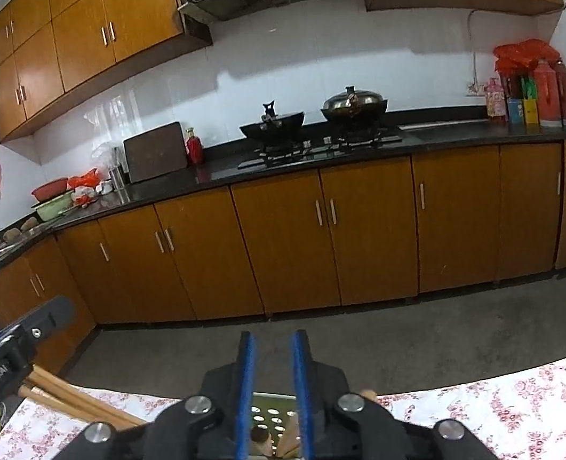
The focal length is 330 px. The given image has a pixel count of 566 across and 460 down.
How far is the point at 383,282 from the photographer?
4.812 ft

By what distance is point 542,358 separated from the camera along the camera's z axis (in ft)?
3.099

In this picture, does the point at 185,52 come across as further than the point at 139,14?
Yes

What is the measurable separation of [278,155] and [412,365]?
1.071 metres

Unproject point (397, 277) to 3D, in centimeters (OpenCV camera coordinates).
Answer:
(53.0, 21.1, 144.7)

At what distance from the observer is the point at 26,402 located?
444 millimetres

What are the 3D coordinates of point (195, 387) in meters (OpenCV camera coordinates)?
(-0.385, 0.686, 1.289)

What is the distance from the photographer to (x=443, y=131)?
4.601 ft

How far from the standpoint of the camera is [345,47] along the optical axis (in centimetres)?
159.7

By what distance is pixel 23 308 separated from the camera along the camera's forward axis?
1.279 meters

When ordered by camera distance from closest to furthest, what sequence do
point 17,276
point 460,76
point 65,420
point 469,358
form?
point 65,420 → point 469,358 → point 17,276 → point 460,76

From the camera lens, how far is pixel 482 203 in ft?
4.102

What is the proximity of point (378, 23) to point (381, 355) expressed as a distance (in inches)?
67.06

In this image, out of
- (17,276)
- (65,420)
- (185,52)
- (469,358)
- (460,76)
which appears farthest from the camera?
(185,52)

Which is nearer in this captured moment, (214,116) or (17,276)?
(17,276)

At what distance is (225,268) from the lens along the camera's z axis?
1.534 metres

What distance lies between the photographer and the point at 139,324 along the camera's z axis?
6.107ft

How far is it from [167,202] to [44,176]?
160.1 centimetres

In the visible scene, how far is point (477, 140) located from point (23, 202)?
112.33 inches

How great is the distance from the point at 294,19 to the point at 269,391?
6.155 ft

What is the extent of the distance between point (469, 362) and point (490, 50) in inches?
66.97

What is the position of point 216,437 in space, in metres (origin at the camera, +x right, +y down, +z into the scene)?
(-0.015, 0.047, 0.063)
